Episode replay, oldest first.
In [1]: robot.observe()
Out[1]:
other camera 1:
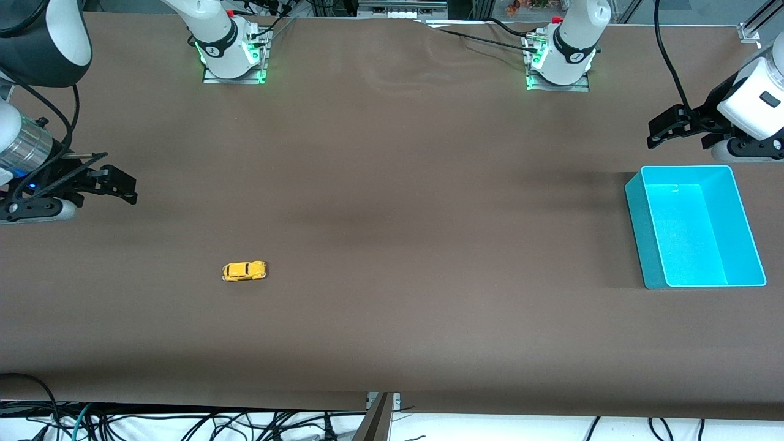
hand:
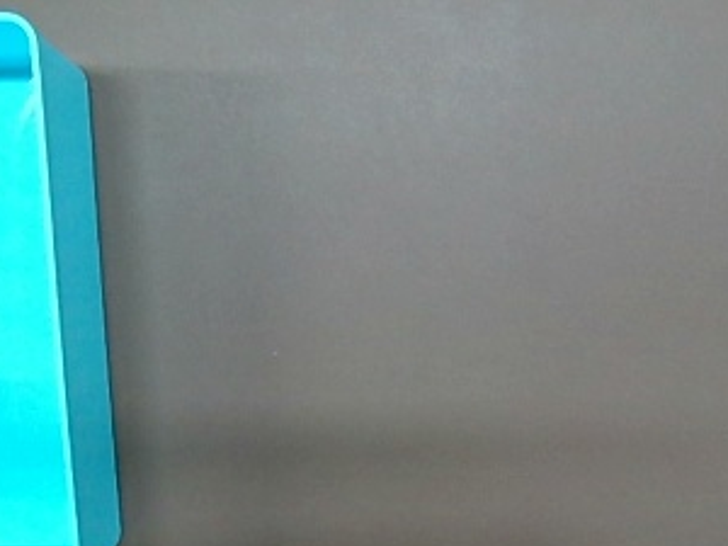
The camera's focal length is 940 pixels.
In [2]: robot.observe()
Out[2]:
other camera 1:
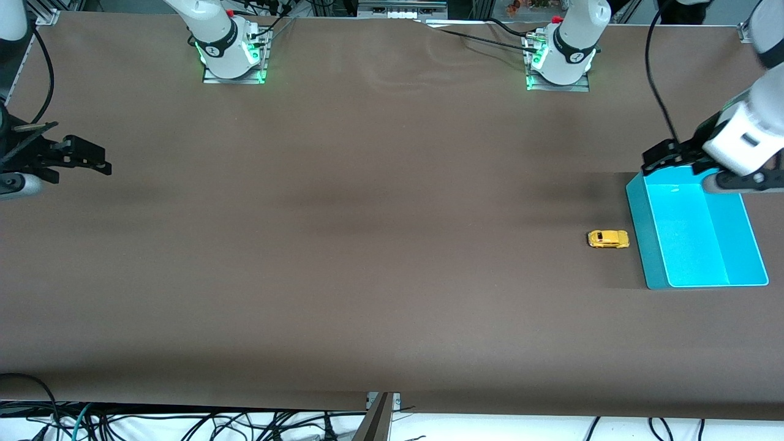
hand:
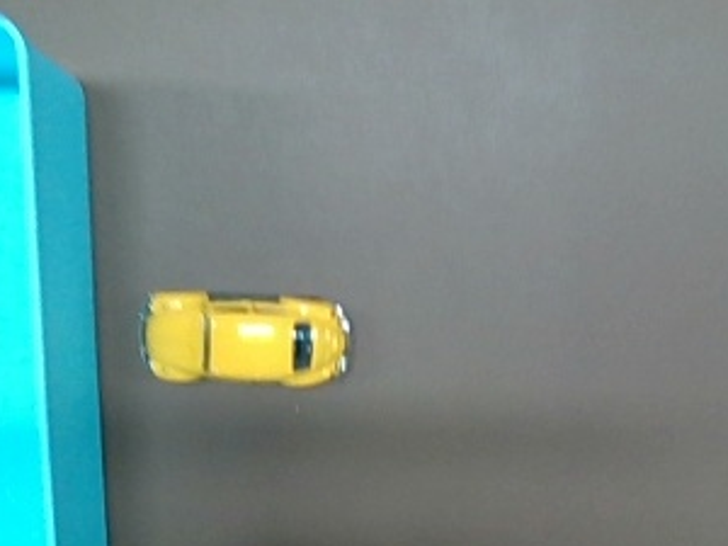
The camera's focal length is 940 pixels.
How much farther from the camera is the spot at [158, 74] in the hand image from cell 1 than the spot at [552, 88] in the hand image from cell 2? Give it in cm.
8.0 cm
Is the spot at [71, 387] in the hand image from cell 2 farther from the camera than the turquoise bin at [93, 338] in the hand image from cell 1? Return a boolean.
false
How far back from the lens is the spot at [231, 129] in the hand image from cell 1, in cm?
roughly 58.3 cm
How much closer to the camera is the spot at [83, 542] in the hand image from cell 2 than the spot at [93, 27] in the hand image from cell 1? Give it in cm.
10.0 cm
